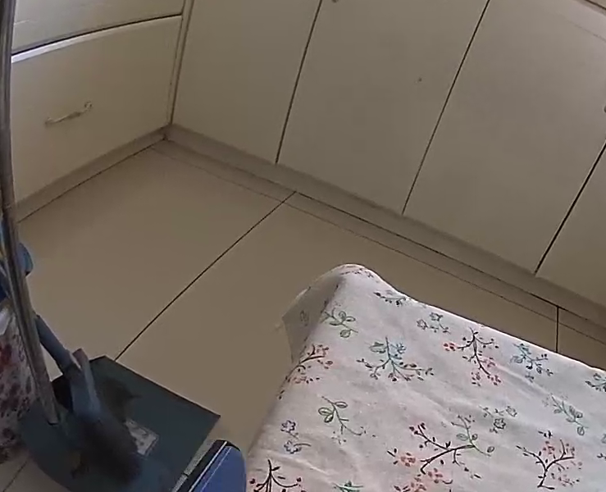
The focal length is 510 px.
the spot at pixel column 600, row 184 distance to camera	101.2 centimetres
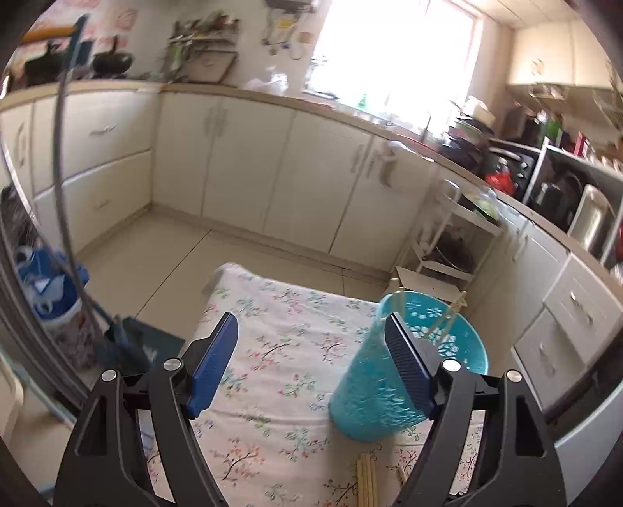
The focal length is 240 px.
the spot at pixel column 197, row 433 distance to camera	17.9 centimetres
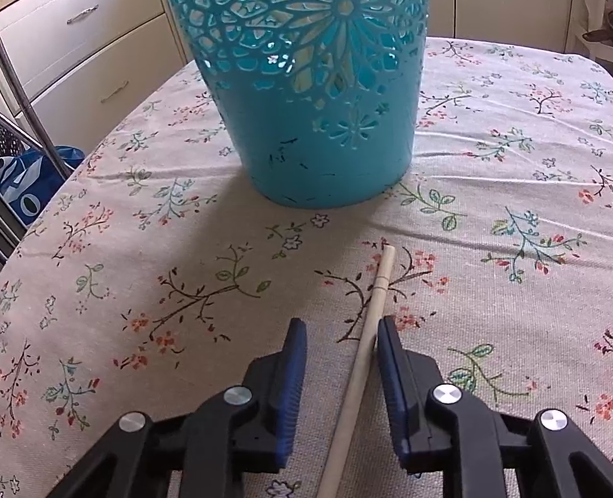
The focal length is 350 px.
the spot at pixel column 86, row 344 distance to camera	15.0 centimetres
